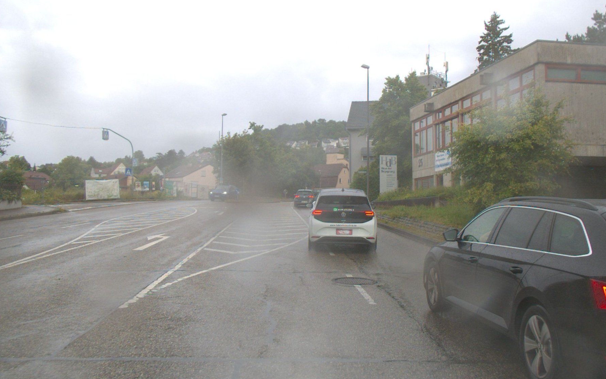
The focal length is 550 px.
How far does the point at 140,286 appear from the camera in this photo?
863 centimetres

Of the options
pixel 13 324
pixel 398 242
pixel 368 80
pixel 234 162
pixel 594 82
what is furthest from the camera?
pixel 234 162

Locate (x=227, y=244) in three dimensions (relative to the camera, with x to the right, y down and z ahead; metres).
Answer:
(-2.05, 1.42, 14.90)

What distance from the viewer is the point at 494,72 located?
2810 centimetres

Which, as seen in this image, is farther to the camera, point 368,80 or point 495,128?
point 368,80

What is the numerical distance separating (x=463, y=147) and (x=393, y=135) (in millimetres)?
31203

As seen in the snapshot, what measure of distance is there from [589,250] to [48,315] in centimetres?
589

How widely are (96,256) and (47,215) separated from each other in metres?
17.7

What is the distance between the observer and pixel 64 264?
11.0 meters

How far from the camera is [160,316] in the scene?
258 inches

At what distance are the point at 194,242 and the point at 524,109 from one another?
9519mm

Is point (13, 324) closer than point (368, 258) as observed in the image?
Yes

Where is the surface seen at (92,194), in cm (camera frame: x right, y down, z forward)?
(-1968, 43, 5151)

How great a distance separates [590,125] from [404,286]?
19.9 metres

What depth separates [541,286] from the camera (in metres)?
4.43

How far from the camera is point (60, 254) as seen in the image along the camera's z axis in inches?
505

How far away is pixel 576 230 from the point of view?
4168mm

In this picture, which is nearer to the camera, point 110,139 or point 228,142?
point 110,139

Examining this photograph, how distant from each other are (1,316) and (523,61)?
2457 centimetres

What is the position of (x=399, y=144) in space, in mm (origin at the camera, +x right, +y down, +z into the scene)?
(7539, -3361, 42392)

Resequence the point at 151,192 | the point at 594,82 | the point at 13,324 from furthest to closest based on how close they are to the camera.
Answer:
the point at 151,192, the point at 594,82, the point at 13,324

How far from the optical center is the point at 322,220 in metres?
13.2

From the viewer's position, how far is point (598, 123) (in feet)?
81.2
